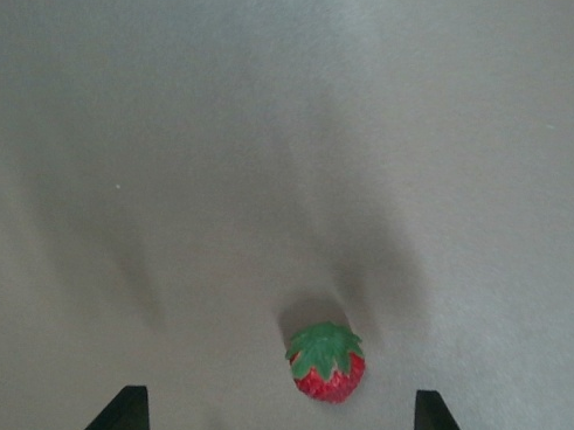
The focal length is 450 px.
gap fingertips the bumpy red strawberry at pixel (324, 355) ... 1.1 in.
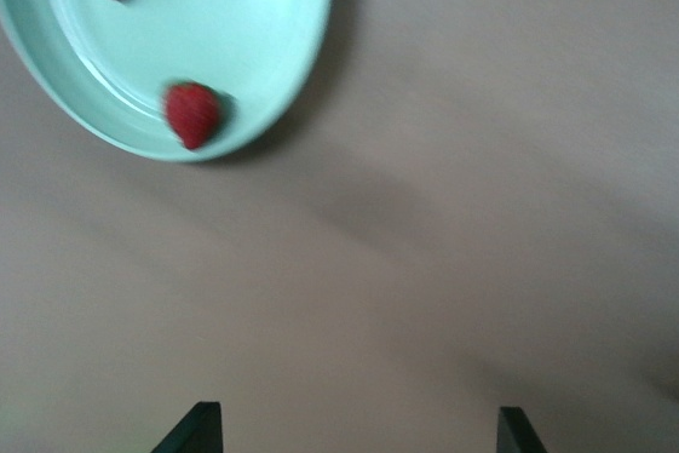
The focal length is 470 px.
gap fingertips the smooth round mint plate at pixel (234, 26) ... 8.7 in.
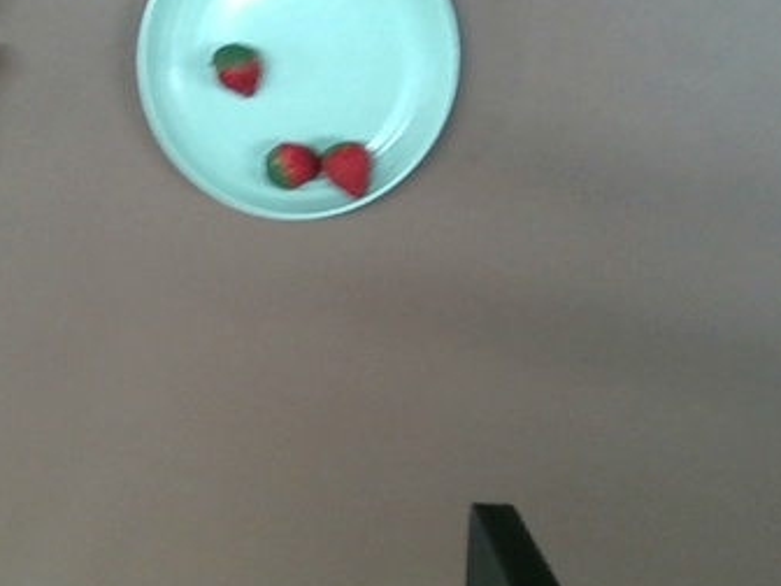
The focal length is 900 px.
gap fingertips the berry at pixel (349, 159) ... 16.6 in.
